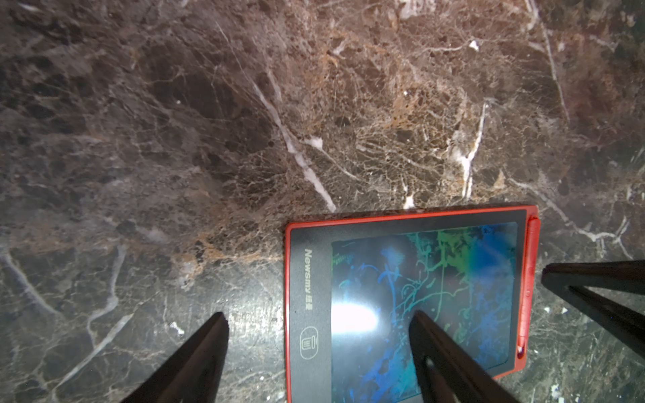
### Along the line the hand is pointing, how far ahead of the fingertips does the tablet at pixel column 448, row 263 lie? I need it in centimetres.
~6.9 cm

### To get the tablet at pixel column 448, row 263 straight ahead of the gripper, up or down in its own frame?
down

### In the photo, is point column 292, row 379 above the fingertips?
no

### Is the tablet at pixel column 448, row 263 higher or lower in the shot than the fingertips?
higher

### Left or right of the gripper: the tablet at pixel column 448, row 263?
right

